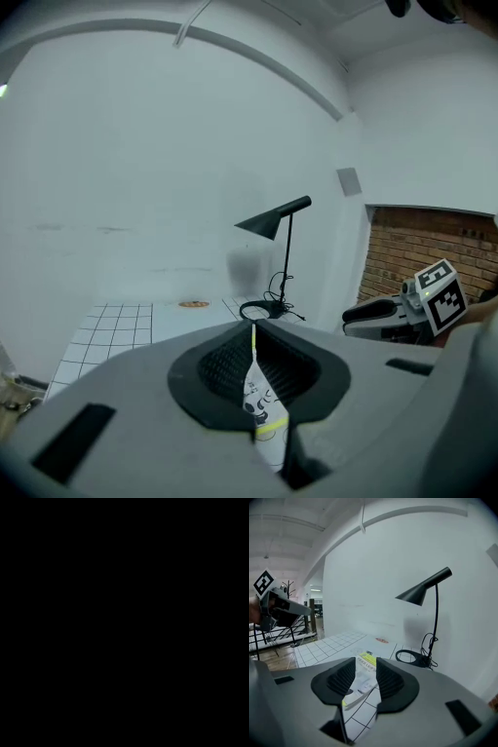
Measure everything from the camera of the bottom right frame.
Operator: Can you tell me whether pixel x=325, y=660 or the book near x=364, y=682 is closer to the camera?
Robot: book near x=364, y=682
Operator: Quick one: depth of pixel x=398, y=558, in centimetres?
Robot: 49.3
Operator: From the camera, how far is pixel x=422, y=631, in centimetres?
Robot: 50.5
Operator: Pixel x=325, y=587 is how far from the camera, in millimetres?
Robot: 1130
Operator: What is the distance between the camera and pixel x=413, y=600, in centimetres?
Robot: 32.6
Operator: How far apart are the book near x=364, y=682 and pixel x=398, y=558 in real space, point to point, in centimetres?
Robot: 84.2
